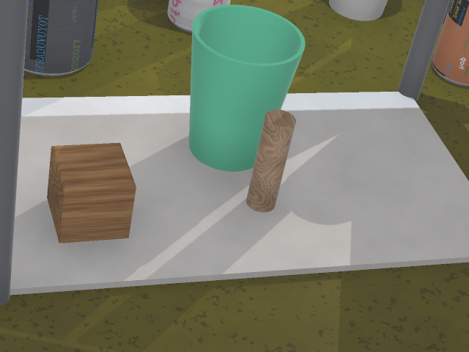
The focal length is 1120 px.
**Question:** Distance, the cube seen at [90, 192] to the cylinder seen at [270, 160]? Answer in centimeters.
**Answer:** approx 12.9cm

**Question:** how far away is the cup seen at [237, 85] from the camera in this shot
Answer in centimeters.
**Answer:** About 76.3cm.

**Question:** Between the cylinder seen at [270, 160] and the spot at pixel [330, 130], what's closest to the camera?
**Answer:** Pretty sure it's the cylinder seen at [270, 160].

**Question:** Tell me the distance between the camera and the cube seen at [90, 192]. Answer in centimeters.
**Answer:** The camera is 70.8cm from the cube seen at [90, 192].

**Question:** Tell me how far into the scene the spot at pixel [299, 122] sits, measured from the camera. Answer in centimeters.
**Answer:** 88.6cm, roughly.

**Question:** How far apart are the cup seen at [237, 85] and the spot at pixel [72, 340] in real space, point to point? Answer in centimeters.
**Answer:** Somewhere around 21.1cm.

